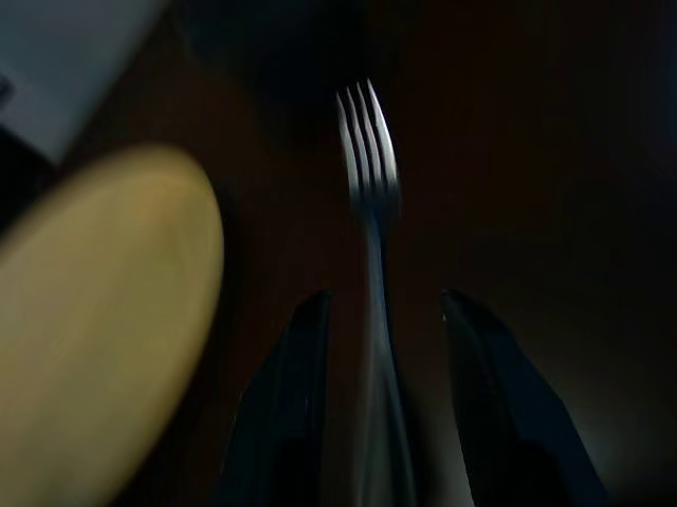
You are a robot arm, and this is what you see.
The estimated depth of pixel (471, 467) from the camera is 3 inches.
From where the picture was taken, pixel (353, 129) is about 5 inches away.
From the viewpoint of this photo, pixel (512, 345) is 3 inches away.
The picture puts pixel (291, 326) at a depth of 3 inches.
